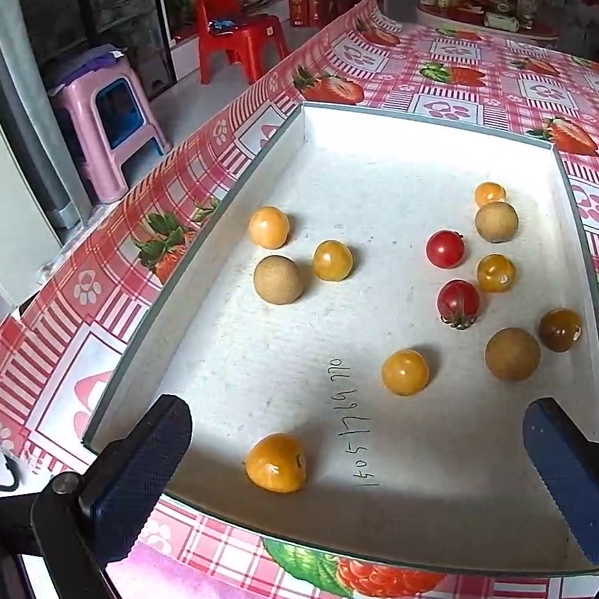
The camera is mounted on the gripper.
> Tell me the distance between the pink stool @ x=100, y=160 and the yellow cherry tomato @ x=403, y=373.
roughly 135.0 centimetres
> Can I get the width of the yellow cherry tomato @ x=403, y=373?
roughly 2.1 centimetres
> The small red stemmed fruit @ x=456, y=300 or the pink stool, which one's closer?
the small red stemmed fruit
